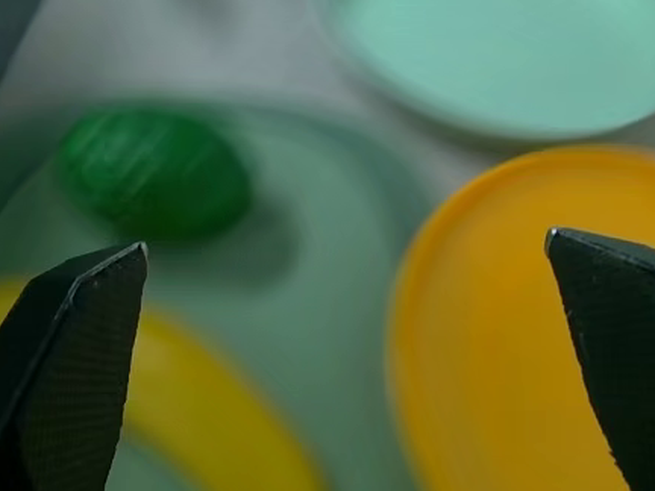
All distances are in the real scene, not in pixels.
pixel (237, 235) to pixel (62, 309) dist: 6.7 inches
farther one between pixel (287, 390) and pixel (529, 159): pixel (529, 159)
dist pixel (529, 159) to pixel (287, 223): 4.1 inches
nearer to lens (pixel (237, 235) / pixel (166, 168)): pixel (166, 168)
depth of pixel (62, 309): 2.7 inches
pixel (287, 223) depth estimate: 9.6 inches
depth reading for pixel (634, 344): 3.2 inches
